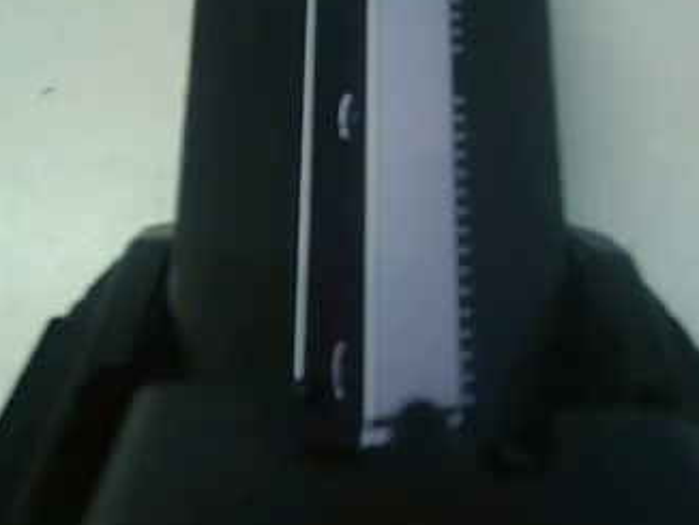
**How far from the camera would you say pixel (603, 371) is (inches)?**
Depth: 3.0 inches.

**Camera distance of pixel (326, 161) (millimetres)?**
About 91 millimetres from the camera.

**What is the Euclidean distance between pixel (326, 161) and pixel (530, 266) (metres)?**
Roughly 0.033 metres in a straight line.

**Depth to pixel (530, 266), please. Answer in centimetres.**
9.1 centimetres or so.

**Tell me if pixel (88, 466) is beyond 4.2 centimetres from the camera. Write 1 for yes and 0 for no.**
1

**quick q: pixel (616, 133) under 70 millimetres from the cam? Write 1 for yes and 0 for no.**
0

